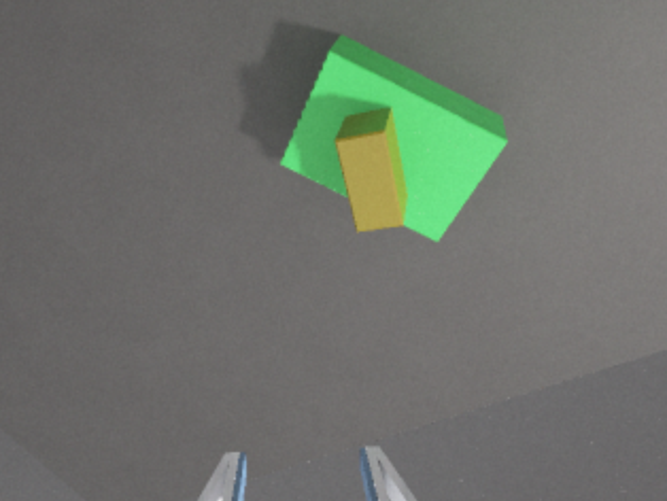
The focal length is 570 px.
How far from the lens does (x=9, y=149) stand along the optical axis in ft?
1.448

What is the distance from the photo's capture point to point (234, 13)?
0.365m

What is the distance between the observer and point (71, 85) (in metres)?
0.406

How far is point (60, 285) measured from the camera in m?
0.507

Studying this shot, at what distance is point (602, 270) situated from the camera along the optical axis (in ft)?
1.361

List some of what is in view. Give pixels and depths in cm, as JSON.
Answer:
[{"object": "block", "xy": [372, 168], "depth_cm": 30.7}, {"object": "box", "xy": [423, 128], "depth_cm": 33.5}]
